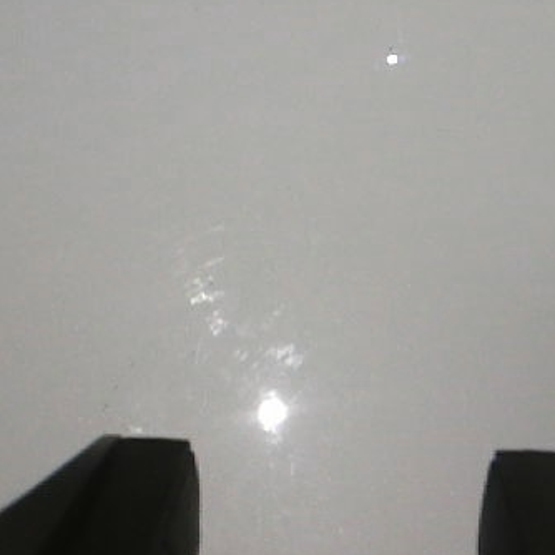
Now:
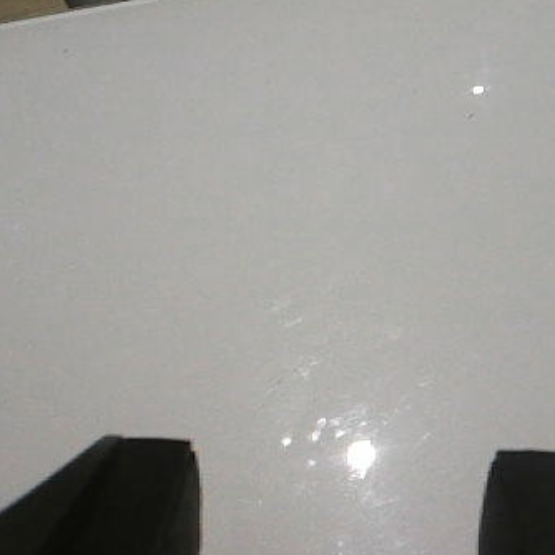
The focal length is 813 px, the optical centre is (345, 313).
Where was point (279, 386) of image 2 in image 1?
[207, 288]
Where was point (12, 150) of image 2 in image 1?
out of view
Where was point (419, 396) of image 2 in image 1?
[337, 297]
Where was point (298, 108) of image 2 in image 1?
[223, 35]
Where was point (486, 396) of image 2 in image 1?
[397, 297]
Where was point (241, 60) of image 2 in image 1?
out of view
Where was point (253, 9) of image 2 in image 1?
out of view
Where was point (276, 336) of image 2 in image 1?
[203, 244]
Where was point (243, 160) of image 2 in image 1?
[169, 82]
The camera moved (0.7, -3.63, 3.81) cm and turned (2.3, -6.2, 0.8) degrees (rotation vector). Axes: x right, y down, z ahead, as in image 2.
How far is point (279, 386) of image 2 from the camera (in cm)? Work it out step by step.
Match in image 1: (207, 288)
Lens distortion: small
With the camera's turn undone = (207, 288) rotated by (-2.3, 6.2, -0.8) degrees = (296, 322)
Parallax in y = 322 - 386 = -64 px
Pixels from centre = 322 - 313 = 9 px
Depth = (focal length * move down - pixels from centre * move ahead) / parallax = (813 * (-3.63) - 9 * 3.81) / (-64) = (-2951.19 - 34.29) / (-64) = -2985.48 / (-64) = 46.6 cm
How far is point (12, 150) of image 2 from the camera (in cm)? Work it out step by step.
Match in image 1: out of view, so can't triangulate
Depth ≈ 64.7 cm
